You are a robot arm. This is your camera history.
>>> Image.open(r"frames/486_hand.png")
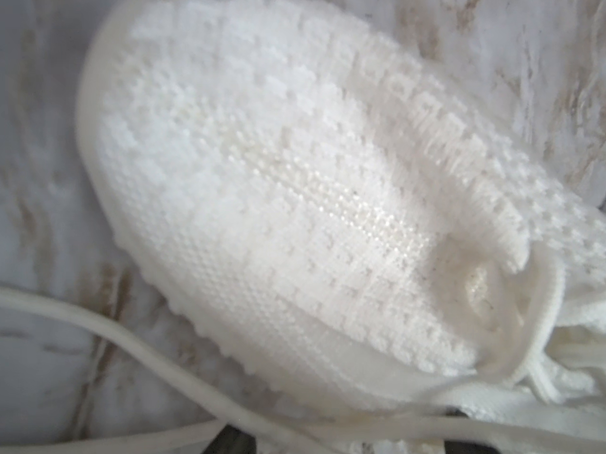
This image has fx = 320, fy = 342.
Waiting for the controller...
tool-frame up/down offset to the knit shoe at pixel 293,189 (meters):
up 0.071
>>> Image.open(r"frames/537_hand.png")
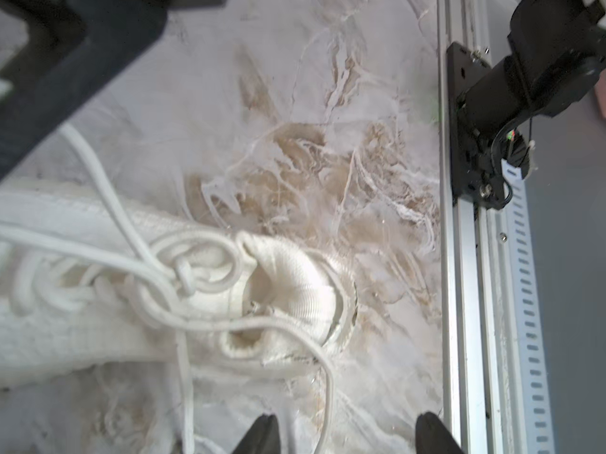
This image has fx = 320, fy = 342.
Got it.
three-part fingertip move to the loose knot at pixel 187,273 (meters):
left 0.064, up 0.022, forward 0.048
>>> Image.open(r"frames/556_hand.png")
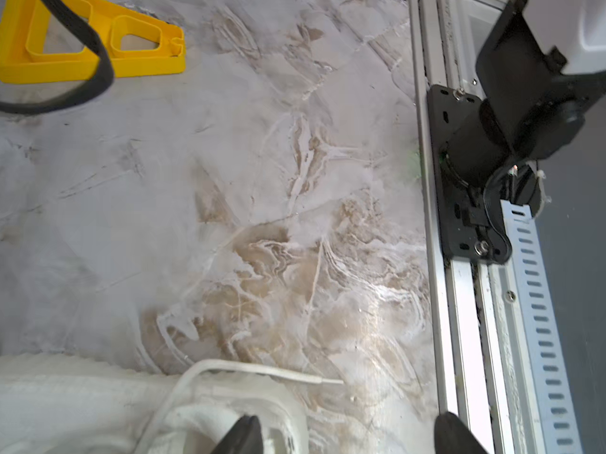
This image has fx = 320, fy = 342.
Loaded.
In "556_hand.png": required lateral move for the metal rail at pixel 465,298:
right
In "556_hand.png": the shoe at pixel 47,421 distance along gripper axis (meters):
0.039
